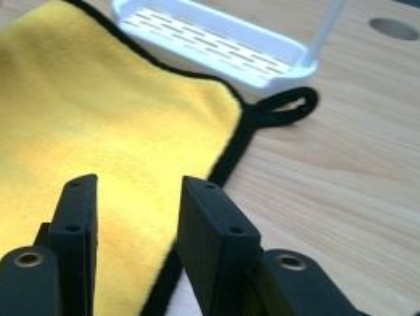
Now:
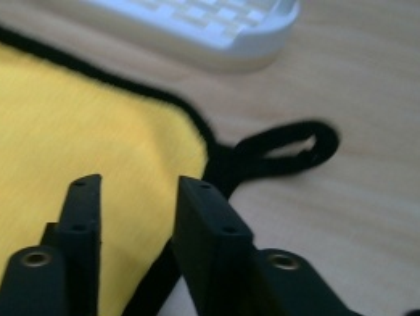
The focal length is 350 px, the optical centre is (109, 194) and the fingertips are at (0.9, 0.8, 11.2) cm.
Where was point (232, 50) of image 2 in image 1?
[266, 88]
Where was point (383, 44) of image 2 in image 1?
[379, 97]
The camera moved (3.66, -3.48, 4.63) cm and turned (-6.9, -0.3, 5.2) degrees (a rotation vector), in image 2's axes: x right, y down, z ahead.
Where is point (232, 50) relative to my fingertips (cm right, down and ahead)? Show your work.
In image 1: (266, 88)
Lens distortion: small
Corrected for the turn = (266, 88) rotated by (6.9, 0.3, -5.2) degrees = (263, 25)
Parallax in x = 263 − 232 = 31 px
Pixels from centre = 263 − 109 = 154 px
Depth = (focal length × move right − pixels from centre × move ahead) ÷ parallax = (350 × 3.66 − 154 × 4.63) ÷ 31 = (1281 − 713.02) ÷ 31 = 567.98 ÷ 31 = 18.3 cm
Right of the camera = (x − centre x) × depth ÷ focal length = (232 − 109) × 18.3 ÷ 350 = 6.4 cm
Down from the camera = (y − centre y) × depth ÷ focal length = (50 − 194) × 18.3 ÷ 350 = -7.5 cm
Offset = (right, down, depth) − fingertips = (6.4, -7.5, 18.3) − (0.9, 0.8, 11.2) = (5.5, -8.3, 7.1) cm
If I closed now, would that point be between the fingertips? no
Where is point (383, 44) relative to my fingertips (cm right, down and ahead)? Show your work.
In image 1: (379, 97)
Lens distortion: small
Corrected for the turn = (379, 97) rotated by (6.9, 0.3, -5.2) degrees = (382, 23)
Parallax in y = 23 − 44 = -21 px
Pixels from centre = 23 − 194 = -171 px
Depth = (focal length × move down − pixels from centre × move ahead) ÷ parallax = (350 × (-3.48) − (-171) × 4.63) ÷ (-21) = (-1218 − (-791.73)) ÷ (-21) = -426.27 ÷ (-21) = 20.3 cm
Right of the camera = (x − centre x) × depth ÷ focal length = (383 − 109) × 20.3 ÷ 350 = 15.9 cm
Down from the camera = (y − centre y) × depth ÷ focal length = (44 − 194) × 20.3 ÷ 350 = -8.7 cm
Offset = (right, down, depth) − fingertips = (15.9, -8.7, 20.3) − (0.9, 0.8, 11.2) = (15.0, -9.5, 9.1) cm
If I closed now, would that point be between the fingertips? no
